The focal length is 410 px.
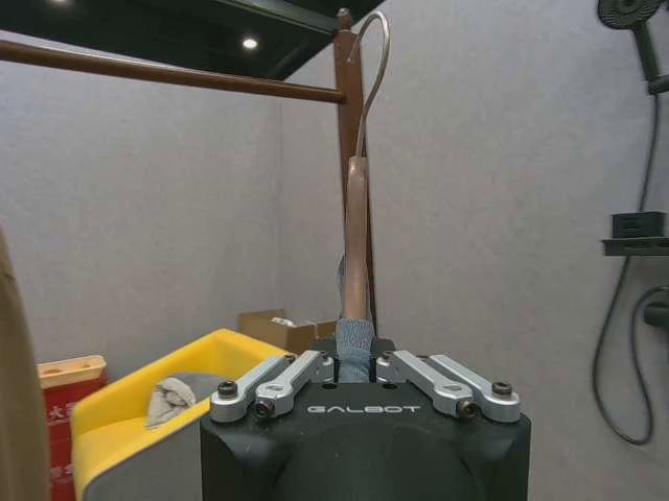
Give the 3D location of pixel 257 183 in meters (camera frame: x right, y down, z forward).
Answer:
(-0.439, -0.432, 2.510)

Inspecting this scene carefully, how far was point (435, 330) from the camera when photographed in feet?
5.22

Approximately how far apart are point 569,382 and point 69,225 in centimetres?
217.1

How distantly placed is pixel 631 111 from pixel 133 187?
210.0 centimetres

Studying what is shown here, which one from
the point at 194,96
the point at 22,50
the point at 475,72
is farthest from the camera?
the point at 194,96

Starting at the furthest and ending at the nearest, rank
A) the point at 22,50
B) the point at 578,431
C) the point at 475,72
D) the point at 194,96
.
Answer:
the point at 194,96 → the point at 475,72 → the point at 578,431 → the point at 22,50

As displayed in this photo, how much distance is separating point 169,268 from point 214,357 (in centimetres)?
56.2

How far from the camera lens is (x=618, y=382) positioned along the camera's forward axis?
1.06 metres

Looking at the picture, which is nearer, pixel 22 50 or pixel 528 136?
pixel 22 50

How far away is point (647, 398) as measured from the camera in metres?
1.01

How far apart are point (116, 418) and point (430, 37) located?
81.04 inches

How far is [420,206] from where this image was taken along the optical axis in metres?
1.63

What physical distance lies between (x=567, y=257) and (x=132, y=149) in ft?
6.69

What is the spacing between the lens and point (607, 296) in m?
1.08

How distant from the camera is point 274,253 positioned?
2.57m

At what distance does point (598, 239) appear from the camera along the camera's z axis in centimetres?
108.0

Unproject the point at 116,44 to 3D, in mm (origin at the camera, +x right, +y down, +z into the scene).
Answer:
(-2451, -2416, 4681)

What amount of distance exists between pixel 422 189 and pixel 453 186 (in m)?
0.15

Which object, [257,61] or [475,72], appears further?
[257,61]

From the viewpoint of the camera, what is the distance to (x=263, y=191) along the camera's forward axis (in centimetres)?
253.2

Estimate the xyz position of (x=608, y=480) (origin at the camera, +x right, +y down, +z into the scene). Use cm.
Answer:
(74.9, 61.0, 109.4)

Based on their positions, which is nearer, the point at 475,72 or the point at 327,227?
the point at 475,72

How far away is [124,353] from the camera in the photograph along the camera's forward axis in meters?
2.10
